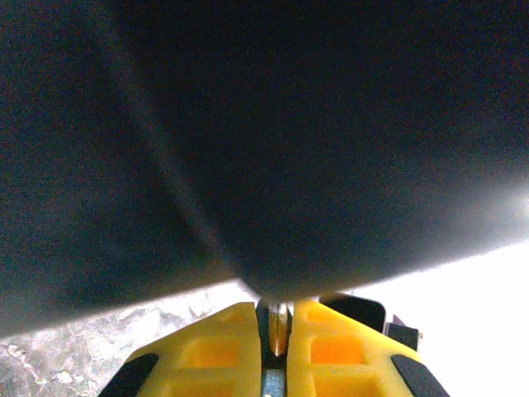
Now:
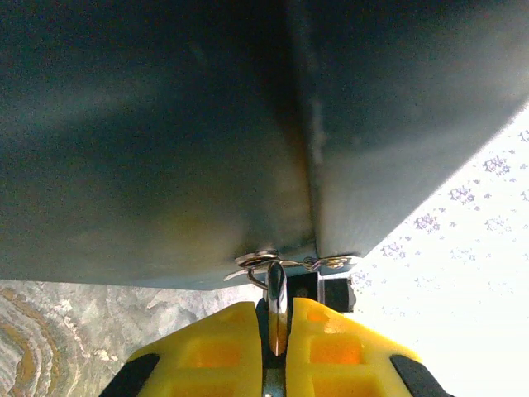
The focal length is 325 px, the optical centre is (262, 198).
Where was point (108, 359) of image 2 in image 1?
[71, 380]
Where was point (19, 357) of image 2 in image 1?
out of view
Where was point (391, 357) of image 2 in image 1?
on the gripper
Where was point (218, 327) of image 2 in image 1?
on the gripper
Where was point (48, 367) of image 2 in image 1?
out of view
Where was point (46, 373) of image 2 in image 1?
out of view
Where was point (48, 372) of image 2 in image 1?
out of view
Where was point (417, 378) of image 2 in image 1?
on the gripper
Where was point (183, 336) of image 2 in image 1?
on the gripper
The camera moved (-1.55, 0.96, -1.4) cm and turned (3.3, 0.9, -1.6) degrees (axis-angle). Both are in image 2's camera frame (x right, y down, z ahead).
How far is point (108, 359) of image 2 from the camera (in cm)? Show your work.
Match in image 1: (71, 380)
Lens distortion: small
Without the rotation = (71, 380) rotated by (-3.3, -0.9, 1.6) degrees = (52, 402)
Parallax in x = 52 - 108 = -56 px
Pixels from centre = 52 - 262 = -210 px
Depth = (focal length * move right - pixels from centre * move ahead) / parallax = (325 * (-1.55) - (-210) * (-1.4)) / (-56) = (-503.75 - 294) / (-56) = -797.75 / (-56) = 14.2 cm
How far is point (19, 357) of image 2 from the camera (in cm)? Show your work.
Match in image 1: out of view, so can't triangulate
Estimated depth: about 9.9 cm
